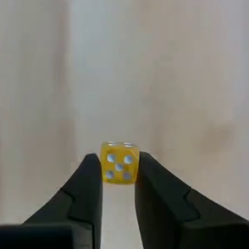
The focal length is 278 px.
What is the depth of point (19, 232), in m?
0.036
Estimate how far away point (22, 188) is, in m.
0.153
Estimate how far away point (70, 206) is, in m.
0.066
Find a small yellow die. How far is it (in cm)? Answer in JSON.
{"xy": [119, 163], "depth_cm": 10.1}
